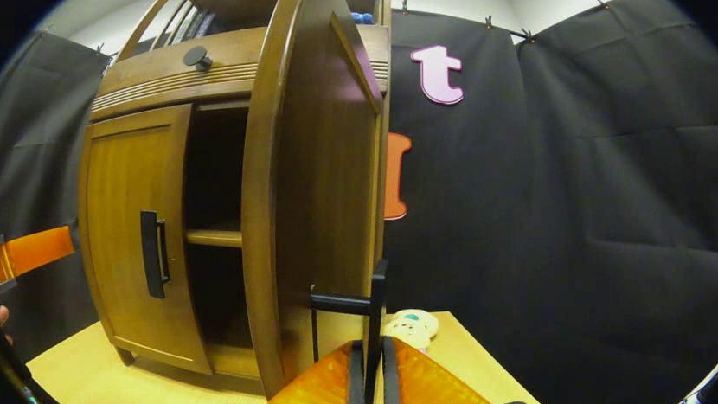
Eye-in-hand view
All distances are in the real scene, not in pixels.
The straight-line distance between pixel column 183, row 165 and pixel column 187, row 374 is 51.3 cm.
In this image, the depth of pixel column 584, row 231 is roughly 73.8 cm.
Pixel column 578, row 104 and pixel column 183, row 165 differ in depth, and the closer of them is pixel column 183, row 165.
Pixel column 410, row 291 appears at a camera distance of 95.4 cm.
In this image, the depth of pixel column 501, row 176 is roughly 94.9 cm.
